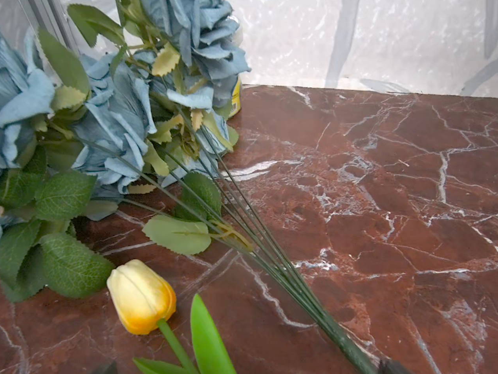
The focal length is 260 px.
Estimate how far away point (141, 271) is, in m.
0.161
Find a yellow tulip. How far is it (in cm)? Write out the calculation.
Location: (140, 295)
Edge pixels: (123, 264), (157, 324)
Span in pixels = √((157 - 123)² + (324 - 264)²) = 69 px
Physical span ≈ 4.0 cm
Distance from the camera = focal length × physical span / span in pixels = 260 × 4.0 / 69 = 15.1 cm
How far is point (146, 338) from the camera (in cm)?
16.7
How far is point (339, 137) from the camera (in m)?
0.313
